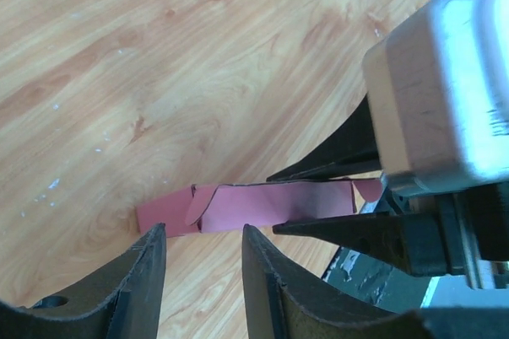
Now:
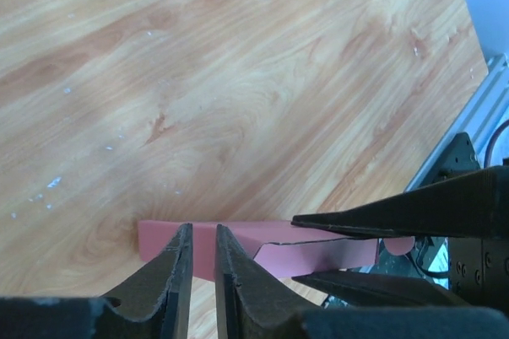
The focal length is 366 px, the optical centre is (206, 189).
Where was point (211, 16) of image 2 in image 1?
[173, 29]
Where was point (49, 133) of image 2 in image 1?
[45, 143]
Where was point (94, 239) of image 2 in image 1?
[96, 229]
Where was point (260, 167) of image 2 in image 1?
[240, 152]
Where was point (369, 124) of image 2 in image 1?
[341, 103]
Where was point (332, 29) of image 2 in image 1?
[288, 24]
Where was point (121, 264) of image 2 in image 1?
[122, 249]
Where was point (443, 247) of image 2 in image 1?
hidden
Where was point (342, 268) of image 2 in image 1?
[319, 216]
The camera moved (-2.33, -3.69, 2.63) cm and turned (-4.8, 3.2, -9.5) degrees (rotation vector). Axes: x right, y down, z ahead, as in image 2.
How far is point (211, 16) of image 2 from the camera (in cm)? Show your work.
Same point in image 1: (173, 29)
Lens distortion: small
Without the rotation = (173, 29) rotated by (4.8, -3.2, 9.5) degrees = (181, -15)
Disparity in y = -15 - 16 = -31 px
Pixels from centre = -15 - 189 = -204 px
Depth = (focal length · move down - pixels from centre · move ahead) / disparity = (366 · (-3.69) - (-204) · 2.63) / (-31) = (-1350.54 - (-536.52)) / (-31) = -814.02 / (-31) = 26.3 cm
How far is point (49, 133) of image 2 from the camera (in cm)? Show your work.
Same point in image 1: (45, 143)
Lens distortion: small
Without the rotation = (45, 143) rotated by (4.8, -3.2, 9.5) degrees = (30, 81)
Disparity in y = 81 - 133 = -52 px
Pixels from centre = 81 - 189 = -108 px
Depth = (focal length · move down - pixels from centre · move ahead) / disparity = (366 · (-3.69) - (-108) · 2.63) / (-52) = (-1350.54 - (-284.04)) / (-52) = -1066.5 / (-52) = 20.5 cm
